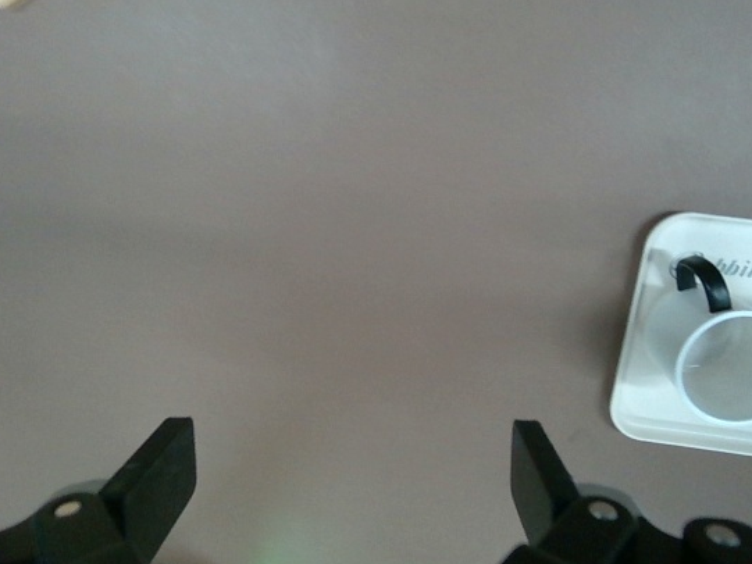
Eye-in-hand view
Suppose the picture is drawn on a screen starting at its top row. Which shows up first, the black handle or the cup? The black handle.
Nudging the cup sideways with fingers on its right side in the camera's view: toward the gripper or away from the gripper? Toward the gripper.
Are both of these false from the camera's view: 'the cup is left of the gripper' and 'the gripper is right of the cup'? Yes.
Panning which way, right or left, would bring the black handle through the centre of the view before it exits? Right.
